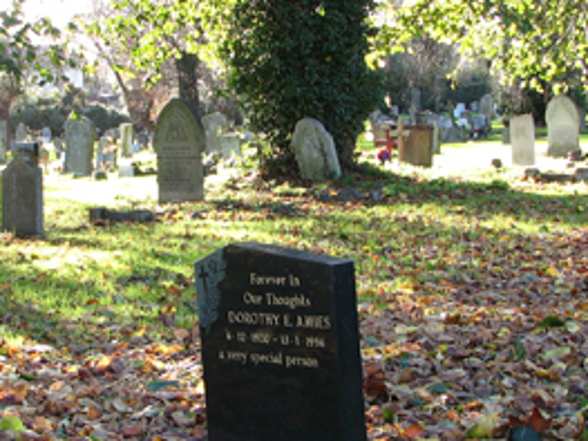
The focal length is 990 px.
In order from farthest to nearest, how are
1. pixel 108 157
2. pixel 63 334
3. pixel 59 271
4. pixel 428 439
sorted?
pixel 108 157
pixel 59 271
pixel 63 334
pixel 428 439

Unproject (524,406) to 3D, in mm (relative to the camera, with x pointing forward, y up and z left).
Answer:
(5541, -1012, -1242)

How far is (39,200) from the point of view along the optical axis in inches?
549

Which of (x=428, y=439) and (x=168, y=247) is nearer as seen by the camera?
(x=428, y=439)

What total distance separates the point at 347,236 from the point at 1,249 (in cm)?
452

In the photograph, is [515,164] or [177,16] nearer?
[177,16]

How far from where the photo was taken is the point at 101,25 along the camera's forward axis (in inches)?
609

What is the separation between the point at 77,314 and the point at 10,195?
6.08 m

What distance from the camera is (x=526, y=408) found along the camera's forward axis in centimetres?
551

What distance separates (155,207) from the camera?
1731cm

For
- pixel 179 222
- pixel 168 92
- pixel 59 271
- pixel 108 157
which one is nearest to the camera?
pixel 59 271

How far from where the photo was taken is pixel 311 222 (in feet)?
46.1

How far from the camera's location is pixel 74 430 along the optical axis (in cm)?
529

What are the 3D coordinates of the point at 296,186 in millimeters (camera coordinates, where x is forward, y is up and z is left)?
(18340, 620, -16)

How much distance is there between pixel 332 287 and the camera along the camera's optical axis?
433 centimetres

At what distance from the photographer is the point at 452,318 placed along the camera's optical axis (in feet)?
25.5

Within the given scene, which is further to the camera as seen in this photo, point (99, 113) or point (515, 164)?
point (99, 113)

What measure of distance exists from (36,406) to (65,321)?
2.52m

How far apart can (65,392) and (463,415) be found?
7.89 feet

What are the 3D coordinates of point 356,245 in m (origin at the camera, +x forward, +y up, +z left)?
(11.88, -0.29, -0.72)

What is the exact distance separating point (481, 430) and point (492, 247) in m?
6.60

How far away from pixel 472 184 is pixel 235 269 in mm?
15291

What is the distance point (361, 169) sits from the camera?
65.8 ft
